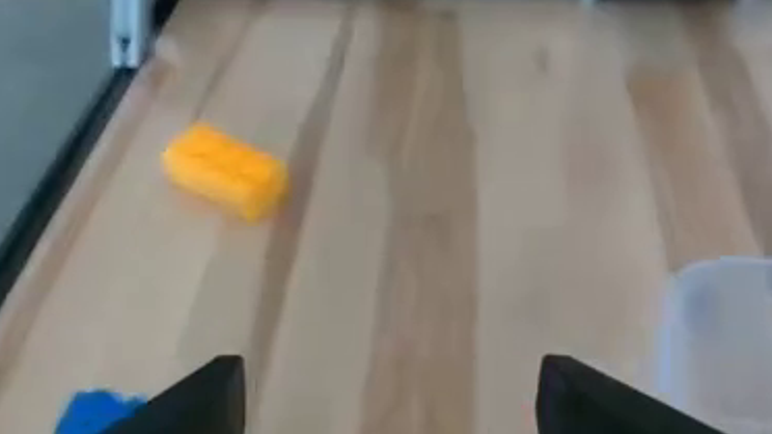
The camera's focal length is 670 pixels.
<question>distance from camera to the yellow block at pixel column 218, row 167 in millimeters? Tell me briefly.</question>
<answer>Around 358 mm.</answer>
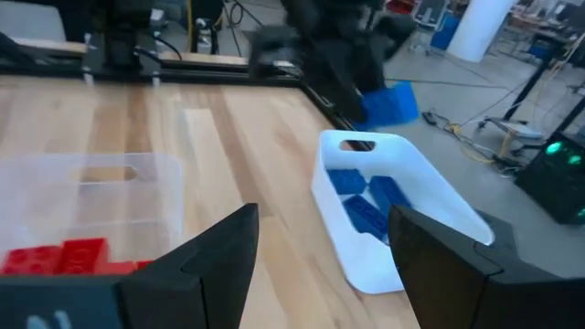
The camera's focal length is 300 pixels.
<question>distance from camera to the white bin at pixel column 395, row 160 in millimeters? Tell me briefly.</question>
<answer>Around 432 mm.</answer>
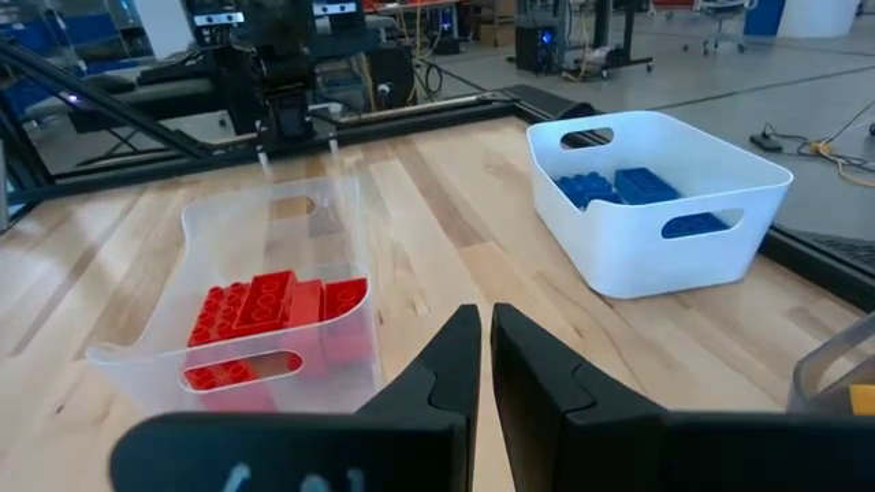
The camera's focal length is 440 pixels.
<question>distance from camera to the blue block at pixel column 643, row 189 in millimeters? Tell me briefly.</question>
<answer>Around 413 mm.</answer>
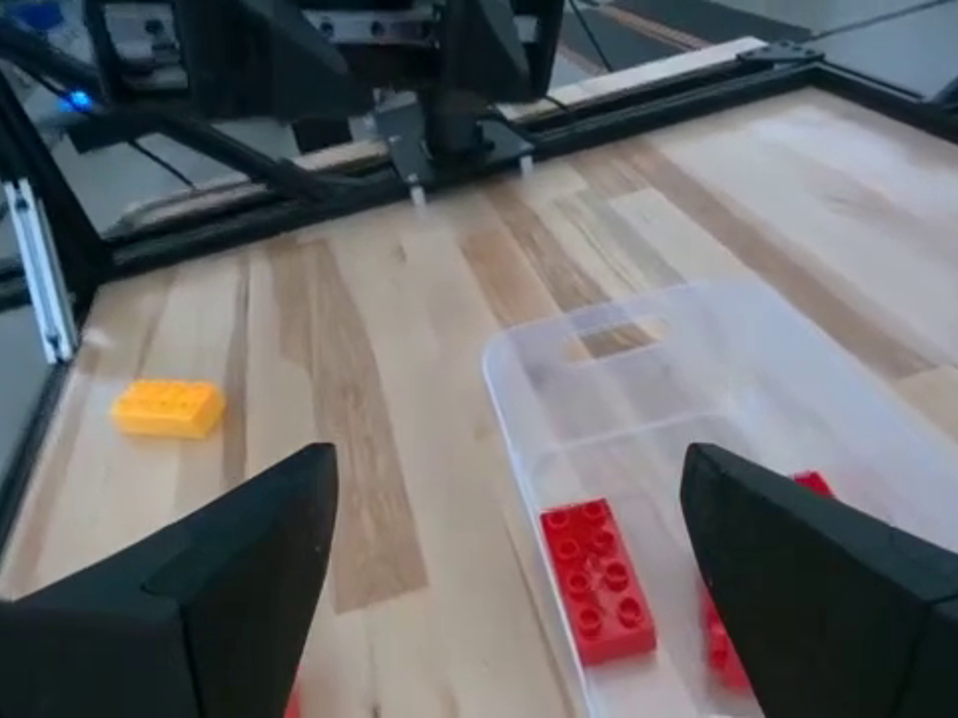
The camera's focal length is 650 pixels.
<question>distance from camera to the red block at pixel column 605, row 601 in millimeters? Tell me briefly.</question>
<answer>Around 257 mm.</answer>
